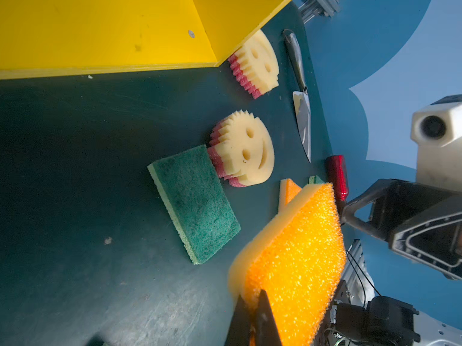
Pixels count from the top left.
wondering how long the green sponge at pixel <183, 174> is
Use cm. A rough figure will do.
11 cm
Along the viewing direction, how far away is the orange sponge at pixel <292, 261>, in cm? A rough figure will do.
11 cm
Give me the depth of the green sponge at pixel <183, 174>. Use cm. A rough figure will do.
22 cm
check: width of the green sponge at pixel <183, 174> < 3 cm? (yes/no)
no
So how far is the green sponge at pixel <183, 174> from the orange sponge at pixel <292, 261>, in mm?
153 mm
